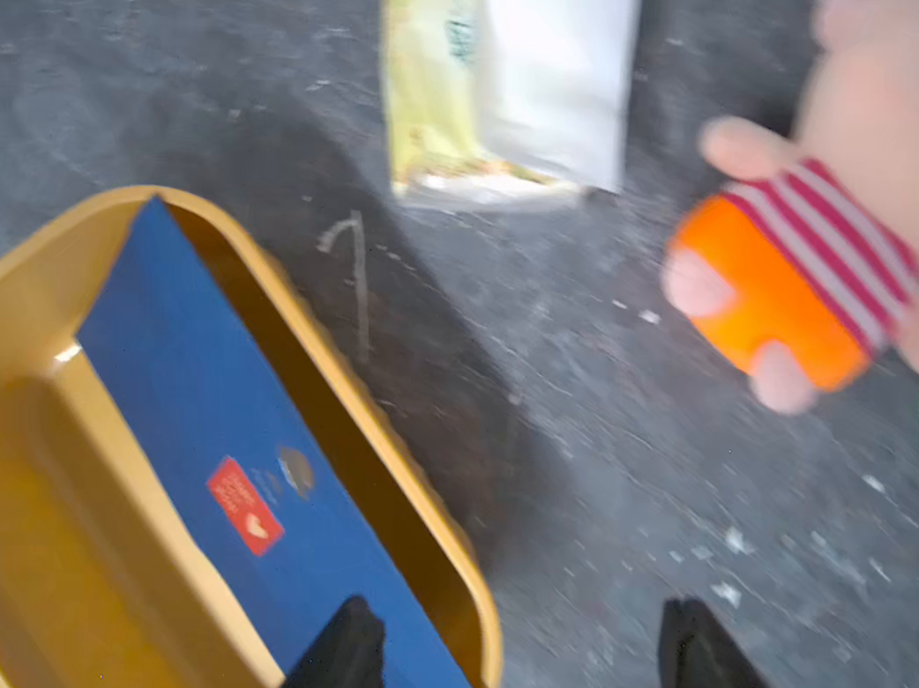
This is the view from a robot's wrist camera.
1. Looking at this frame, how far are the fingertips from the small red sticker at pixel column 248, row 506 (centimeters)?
The gap from the gripper tips to the small red sticker at pixel column 248, row 506 is around 20.0 centimeters.
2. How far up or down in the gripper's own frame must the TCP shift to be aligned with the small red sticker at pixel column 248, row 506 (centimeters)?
The up/down move of the end effector in its own frame that lines it up with the small red sticker at pixel column 248, row 506 is 10.1 centimeters down.
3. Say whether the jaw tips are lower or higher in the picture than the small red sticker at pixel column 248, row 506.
In the picture, the jaw tips appear lower than the small red sticker at pixel column 248, row 506.
